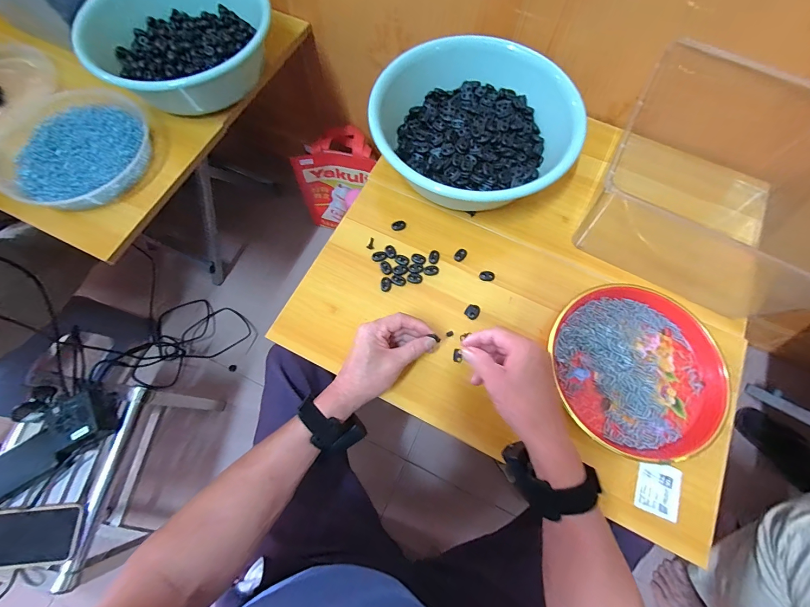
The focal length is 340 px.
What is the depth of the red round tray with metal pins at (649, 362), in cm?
46.1
